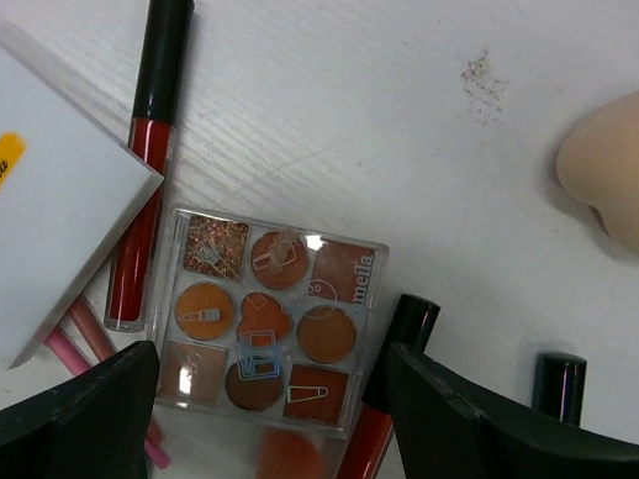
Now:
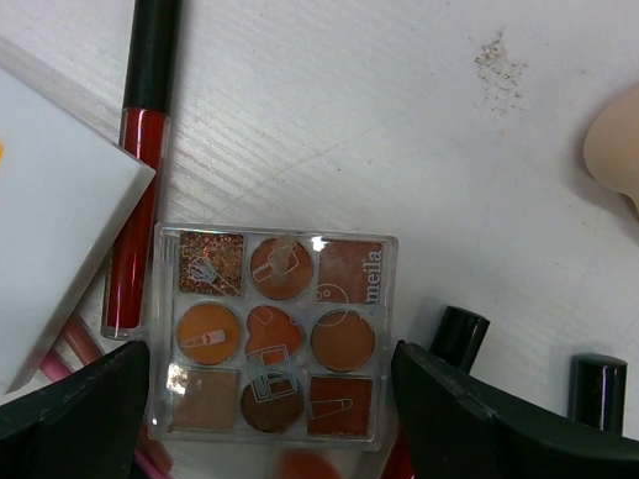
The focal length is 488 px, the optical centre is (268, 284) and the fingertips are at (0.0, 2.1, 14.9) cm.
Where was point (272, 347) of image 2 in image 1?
[261, 331]
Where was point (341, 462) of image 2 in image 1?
[316, 442]
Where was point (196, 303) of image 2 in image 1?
[197, 281]
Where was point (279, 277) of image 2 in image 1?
[276, 267]
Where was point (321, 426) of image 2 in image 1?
[296, 410]
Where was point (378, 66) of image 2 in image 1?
[371, 75]
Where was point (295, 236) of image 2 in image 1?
[296, 232]
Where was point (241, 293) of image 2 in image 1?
[239, 278]
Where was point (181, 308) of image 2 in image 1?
[183, 284]
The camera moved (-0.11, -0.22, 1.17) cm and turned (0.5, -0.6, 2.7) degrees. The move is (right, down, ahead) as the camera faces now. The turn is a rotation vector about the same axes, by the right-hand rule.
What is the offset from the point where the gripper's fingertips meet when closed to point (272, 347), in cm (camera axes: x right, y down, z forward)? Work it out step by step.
Match in image 1: (261, 331)
Lens distortion: small
Corrected for the turn = (261, 331) rotated by (-0.5, 0.6, -2.7) degrees = (268, 335)
Disparity in y = 335 − 347 = -12 px
Pixels from centre = 335 − 284 = 51 px
Depth = (focal length × move down − pixels from centre × move ahead) ÷ disparity = (488 × (-0.22) − 51 × 1.17) ÷ (-12) = (-107.36 − 59.67) ÷ (-12) = -167.03 ÷ (-12) = 13.9 cm
Right of the camera = (x − centre x) × depth ÷ focal length = (272 − 268) × 13.9 ÷ 488 = 0.1 cm
Down from the camera = (y − centre y) × depth ÷ focal length = (347 − 284) × 13.9 ÷ 488 = 1.8 cm
From the fingertips = (right, down, depth) − fingertips = (0.1, 1.8, 13.9) − (0.0, 2.1, 14.9) = (0.1, -0.3, -1.0) cm
If I closed now, would that point be between the fingertips? yes
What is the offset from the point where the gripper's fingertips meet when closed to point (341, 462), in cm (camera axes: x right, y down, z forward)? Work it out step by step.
Match in image 1: (316, 442)
Lens distortion: small
Corrected for the turn = (316, 442) rotated by (-0.5, 0.6, -2.7) degrees = (329, 444)
Disparity in y = 444 − 462 = -18 px
Pixels from centre = 444 − 284 = 160 px
Depth = (focal length × move down − pixels from centre × move ahead) ÷ disparity = (488 × (-0.22) − 160 × 1.17) ÷ (-18) = (-107.36 − 187.2) ÷ (-18) = -294.56 ÷ (-18) = 16.4 cm
Right of the camera = (x − centre x) × depth ÷ focal length = (341 − 268) × 16.4 ÷ 488 = 2.5 cm
Down from the camera = (y − centre y) × depth ÷ focal length = (462 − 284) × 16.4 ÷ 488 = 6.0 cm
From the fingertips = (right, down, depth) − fingertips = (2.5, 6.0, 16.4) − (0.0, 2.1, 14.9) = (2.5, 3.9, 1.5) cm
If I closed now, would that point be between the fingertips? no
